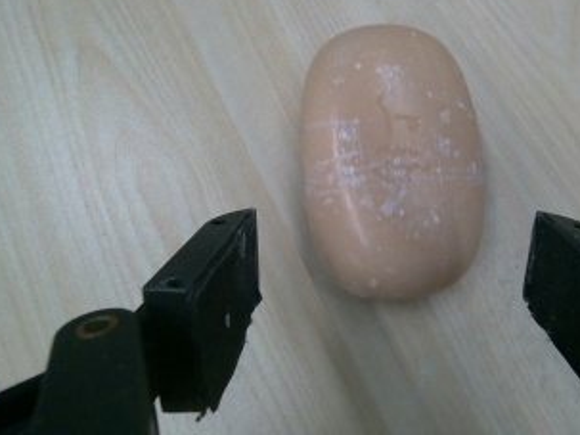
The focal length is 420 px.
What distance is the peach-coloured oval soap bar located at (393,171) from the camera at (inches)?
4.8 in, roughly.
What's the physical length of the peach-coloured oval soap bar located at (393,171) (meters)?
I'd guess 0.089 m.
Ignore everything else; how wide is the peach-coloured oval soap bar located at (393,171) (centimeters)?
Somewhere near 5.6 cm.
